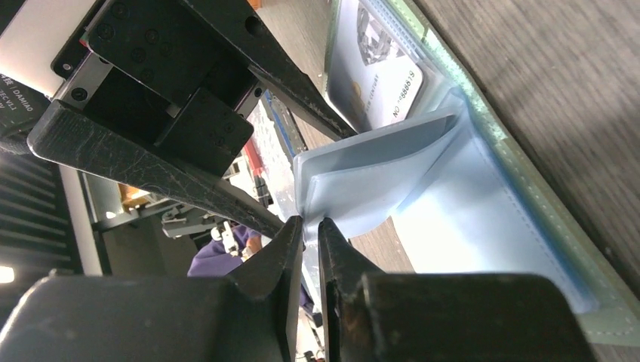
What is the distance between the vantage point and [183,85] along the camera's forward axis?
16.0cm

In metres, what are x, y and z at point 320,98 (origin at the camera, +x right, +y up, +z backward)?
(0.002, 0.041, -0.155)

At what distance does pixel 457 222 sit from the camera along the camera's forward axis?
0.127 m

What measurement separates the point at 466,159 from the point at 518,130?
2.1cm

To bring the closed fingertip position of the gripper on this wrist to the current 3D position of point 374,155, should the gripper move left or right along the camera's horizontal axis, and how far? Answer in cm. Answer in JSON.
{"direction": "right", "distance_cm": 2.3}

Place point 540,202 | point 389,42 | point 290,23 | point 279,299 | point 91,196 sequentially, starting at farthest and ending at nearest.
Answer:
point 91,196, point 290,23, point 389,42, point 540,202, point 279,299

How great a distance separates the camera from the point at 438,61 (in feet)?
0.348

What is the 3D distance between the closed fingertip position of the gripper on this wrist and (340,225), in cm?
1.5

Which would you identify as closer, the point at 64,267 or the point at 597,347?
the point at 597,347

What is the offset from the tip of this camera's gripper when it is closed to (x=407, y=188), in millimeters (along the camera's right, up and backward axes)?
(43, 17, 8)

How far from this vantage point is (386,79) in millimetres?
130

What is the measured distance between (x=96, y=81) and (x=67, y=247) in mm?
4622

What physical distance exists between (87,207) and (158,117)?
4.776 meters

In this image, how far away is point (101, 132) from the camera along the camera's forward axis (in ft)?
0.430

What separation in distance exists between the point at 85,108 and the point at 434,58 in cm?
15.0

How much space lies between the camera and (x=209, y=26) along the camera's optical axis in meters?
0.141

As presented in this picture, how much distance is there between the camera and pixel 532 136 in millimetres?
88

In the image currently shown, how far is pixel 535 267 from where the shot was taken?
0.098 m

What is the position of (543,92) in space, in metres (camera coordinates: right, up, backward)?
(0.057, 0.023, -0.081)

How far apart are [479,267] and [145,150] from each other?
0.476 feet

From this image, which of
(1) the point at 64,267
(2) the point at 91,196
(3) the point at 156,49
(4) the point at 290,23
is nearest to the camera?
(3) the point at 156,49

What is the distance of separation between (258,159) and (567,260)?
29.52 inches

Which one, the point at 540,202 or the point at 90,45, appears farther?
the point at 90,45

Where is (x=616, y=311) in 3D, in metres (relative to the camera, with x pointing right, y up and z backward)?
(0.076, -0.032, -0.082)

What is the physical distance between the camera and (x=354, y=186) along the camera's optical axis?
12.0 centimetres

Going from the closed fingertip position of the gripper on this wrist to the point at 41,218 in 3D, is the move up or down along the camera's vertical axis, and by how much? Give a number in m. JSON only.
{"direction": "down", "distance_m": 0.350}

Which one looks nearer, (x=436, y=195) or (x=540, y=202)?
(x=540, y=202)
